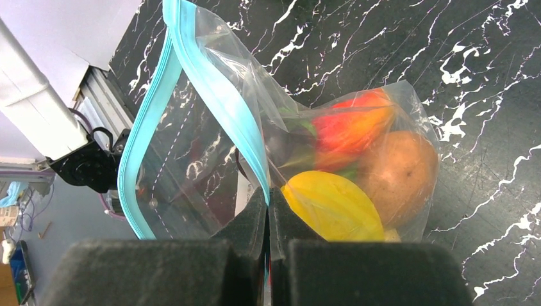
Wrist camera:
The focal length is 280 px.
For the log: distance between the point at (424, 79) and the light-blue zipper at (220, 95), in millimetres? 251 millimetres.
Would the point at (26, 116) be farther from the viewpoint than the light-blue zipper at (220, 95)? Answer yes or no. Yes.
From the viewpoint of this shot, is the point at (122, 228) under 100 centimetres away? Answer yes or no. Yes.
